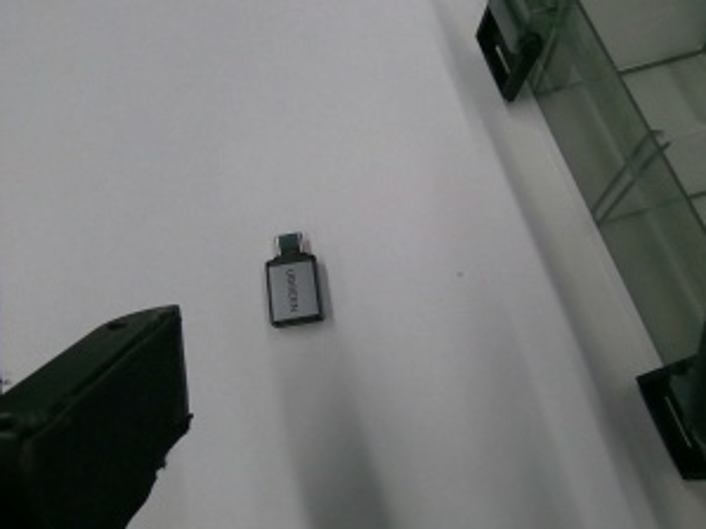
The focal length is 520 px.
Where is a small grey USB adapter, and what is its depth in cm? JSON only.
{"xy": [291, 296], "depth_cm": 14.1}
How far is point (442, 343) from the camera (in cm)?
14.3
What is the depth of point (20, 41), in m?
0.183
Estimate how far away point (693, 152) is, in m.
0.123
